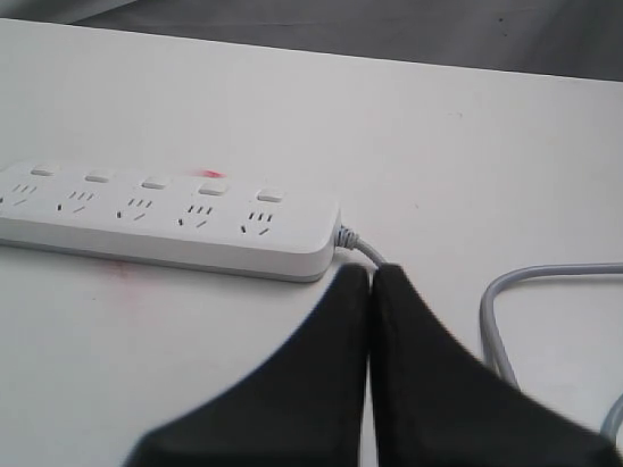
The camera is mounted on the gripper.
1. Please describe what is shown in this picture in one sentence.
A white power strip with a grey cable rests on a white surface, with a dark, pointed gripper in the foreground.
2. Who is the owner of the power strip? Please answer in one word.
Unknown
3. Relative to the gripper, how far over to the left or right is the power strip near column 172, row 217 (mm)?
left: 128 mm
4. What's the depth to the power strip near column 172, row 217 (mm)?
~381 mm
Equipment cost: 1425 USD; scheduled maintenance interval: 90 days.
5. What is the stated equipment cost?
The stated equipment cost is 1425 USD.
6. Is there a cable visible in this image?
Yes, a cable is visible.
